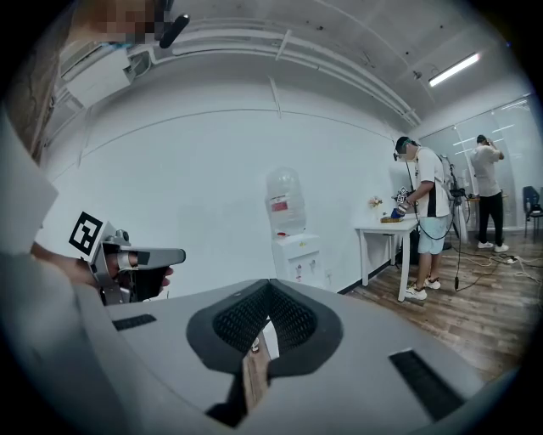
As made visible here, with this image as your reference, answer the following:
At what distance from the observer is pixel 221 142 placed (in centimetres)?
102.4

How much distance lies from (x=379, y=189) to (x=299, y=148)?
1.372 meters

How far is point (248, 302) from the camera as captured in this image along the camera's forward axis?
7.6cm

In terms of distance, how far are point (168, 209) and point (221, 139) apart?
0.766m

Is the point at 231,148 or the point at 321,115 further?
the point at 321,115

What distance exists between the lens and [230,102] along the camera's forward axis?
1062mm

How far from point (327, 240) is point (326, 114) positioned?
1.621m

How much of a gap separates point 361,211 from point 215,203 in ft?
5.258

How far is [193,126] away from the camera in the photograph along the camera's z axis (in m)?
0.962

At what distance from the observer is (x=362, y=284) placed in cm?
129.7

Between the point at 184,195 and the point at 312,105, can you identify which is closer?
the point at 184,195

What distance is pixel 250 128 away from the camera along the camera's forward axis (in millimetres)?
1099

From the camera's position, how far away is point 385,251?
58.40 inches

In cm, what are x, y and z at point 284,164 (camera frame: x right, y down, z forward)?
(13.3, -49.6, 115.9)

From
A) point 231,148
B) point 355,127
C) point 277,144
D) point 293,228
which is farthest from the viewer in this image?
point 355,127

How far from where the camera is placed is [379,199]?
4.328 ft

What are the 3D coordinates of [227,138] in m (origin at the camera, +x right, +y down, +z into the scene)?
(-0.393, -0.714, 1.040)
